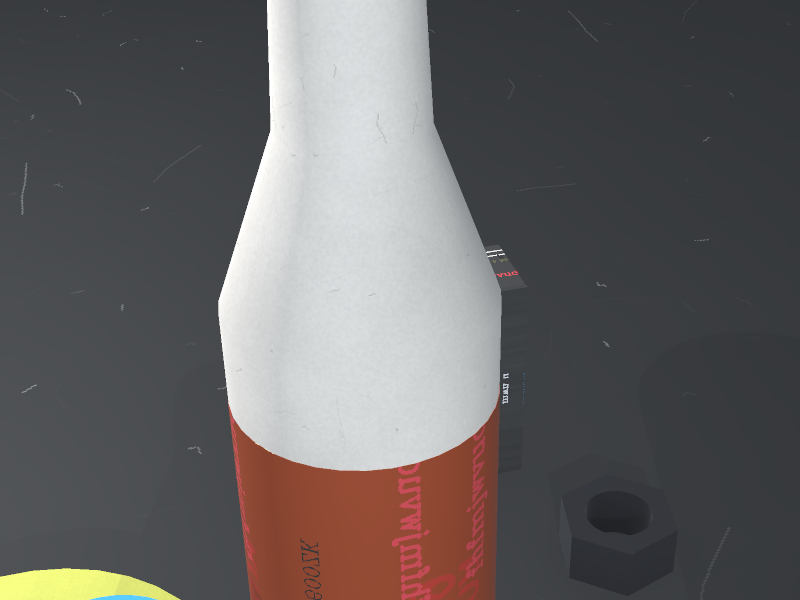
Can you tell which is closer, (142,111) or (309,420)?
(309,420)

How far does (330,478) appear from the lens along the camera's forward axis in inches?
10.39

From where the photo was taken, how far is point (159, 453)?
0.45m

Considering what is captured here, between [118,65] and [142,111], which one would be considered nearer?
[142,111]

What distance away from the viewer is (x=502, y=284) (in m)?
0.40

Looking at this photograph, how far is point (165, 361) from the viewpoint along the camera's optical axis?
501 mm

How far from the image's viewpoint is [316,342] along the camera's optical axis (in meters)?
0.25

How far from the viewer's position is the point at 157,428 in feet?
1.52

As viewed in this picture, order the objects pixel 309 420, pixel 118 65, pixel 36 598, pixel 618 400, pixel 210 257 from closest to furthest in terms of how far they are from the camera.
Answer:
pixel 309 420 < pixel 36 598 < pixel 618 400 < pixel 210 257 < pixel 118 65

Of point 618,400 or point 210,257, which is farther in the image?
point 210,257

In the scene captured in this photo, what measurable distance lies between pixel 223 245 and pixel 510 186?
14.1 cm

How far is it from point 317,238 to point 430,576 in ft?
0.27

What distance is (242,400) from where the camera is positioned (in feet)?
0.88

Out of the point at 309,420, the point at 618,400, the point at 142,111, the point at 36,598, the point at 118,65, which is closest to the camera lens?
the point at 309,420

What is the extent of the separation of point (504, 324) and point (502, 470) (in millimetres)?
59

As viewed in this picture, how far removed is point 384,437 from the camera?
25.8 centimetres

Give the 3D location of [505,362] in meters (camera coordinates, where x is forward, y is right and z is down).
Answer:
(0.415, 0.034, 0.020)

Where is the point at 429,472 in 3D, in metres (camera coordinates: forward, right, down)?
(0.267, 0.006, 0.035)

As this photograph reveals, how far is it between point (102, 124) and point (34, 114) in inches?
1.68

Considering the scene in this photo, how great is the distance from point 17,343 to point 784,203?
0.34 meters

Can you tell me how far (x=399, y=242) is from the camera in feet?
0.81

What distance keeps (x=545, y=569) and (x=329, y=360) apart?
176 mm

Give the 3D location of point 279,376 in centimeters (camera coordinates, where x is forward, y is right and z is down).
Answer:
(25.5, -2.4, 1.5)
